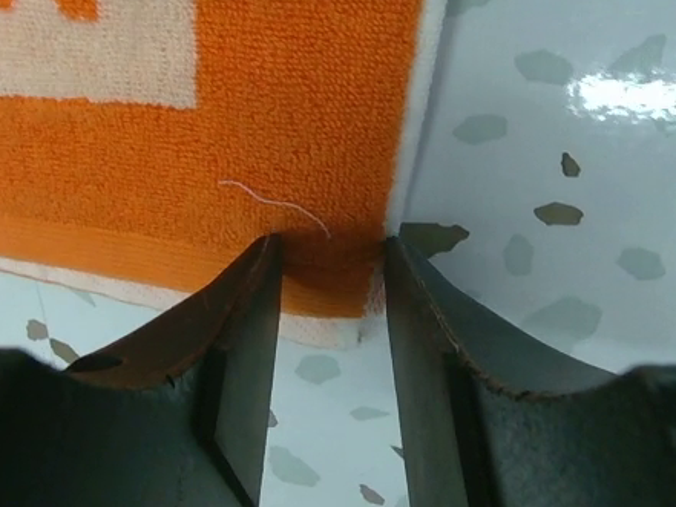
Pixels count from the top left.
Does the towel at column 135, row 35 lie left or right of the jaws?
Left.

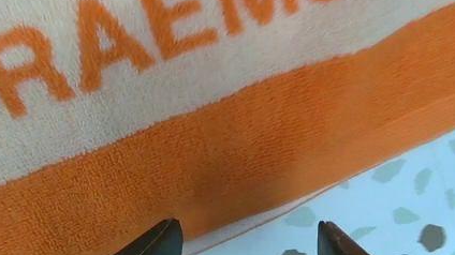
Does the towel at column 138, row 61 lie left or right of the jaws?
Left.

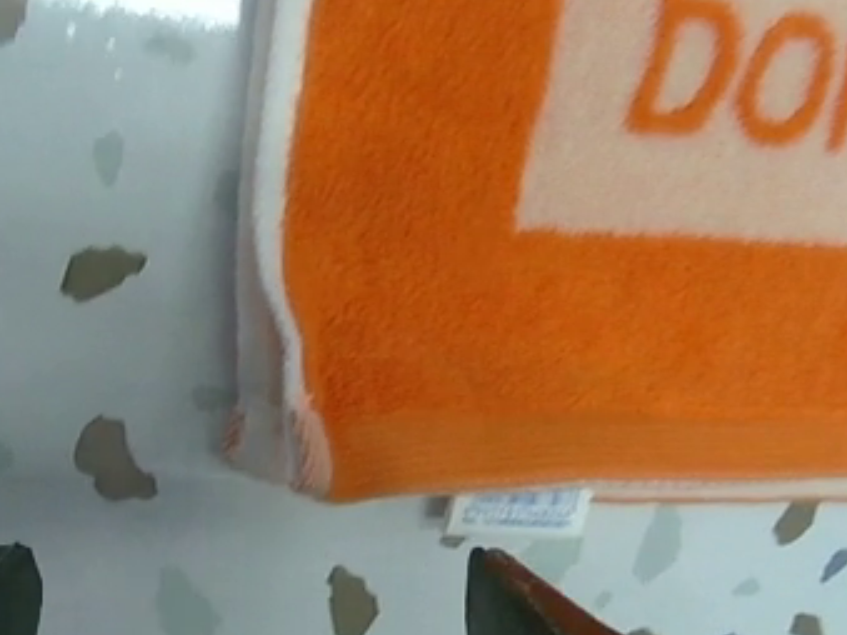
Does the small white label lie left or right of the jaws?
Right.

